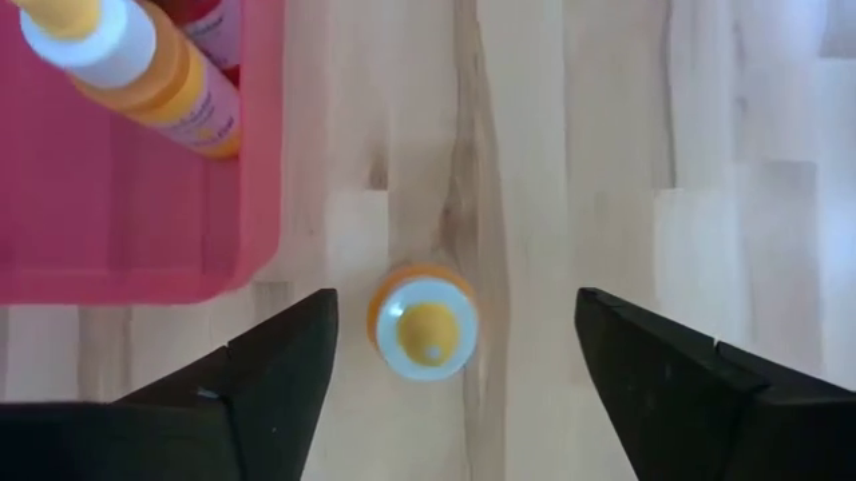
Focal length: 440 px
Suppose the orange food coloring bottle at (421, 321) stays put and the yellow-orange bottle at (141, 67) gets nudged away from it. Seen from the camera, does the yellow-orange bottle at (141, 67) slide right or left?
left
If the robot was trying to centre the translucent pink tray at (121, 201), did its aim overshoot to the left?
no
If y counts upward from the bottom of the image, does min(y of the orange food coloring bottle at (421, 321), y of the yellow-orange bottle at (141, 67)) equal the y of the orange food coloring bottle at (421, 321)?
yes
